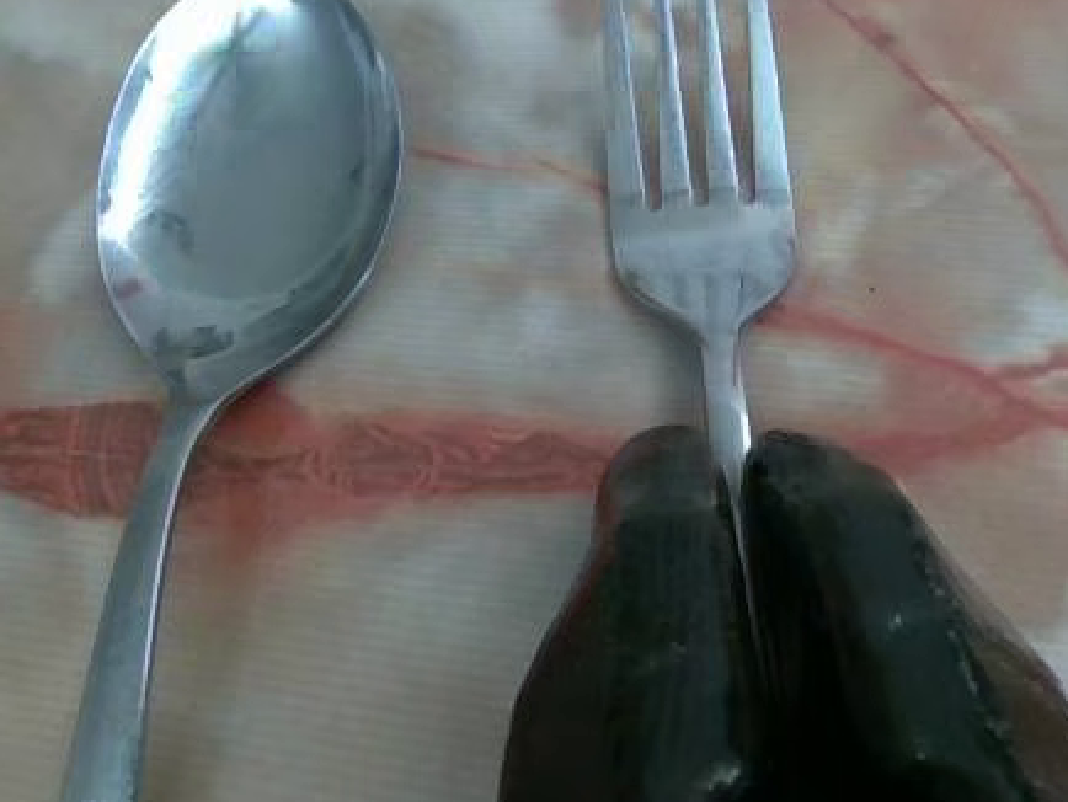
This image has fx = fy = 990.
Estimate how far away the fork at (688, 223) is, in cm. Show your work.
True size ≈ 2.4 cm
Edges: (612, 231), (791, 214)
Size in the image = sqrt((791 - 612)^2 + (231 - 214)^2) = 180 px
Distance from the camera = focal length * true size / size in the image = 990 * 2.4 / 180 = 13.2 cm
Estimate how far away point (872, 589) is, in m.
0.07
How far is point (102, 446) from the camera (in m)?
0.12
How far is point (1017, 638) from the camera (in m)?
0.07
